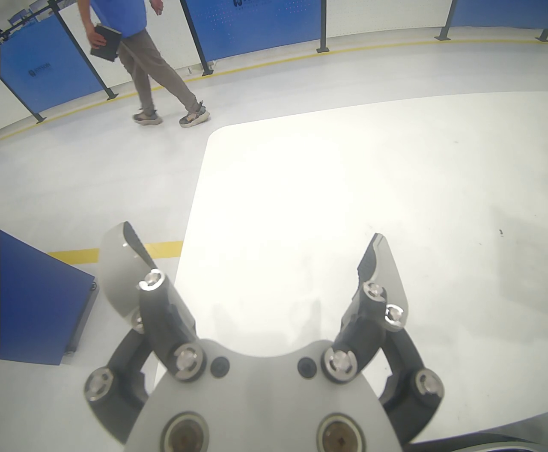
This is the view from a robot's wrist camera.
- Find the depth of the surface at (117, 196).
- 1608 millimetres
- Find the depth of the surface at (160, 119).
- 2161 millimetres
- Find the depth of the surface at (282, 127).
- 494 millimetres
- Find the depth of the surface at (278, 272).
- 287 millimetres
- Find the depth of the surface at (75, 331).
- 999 millimetres
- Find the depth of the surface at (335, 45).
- 2455 millimetres
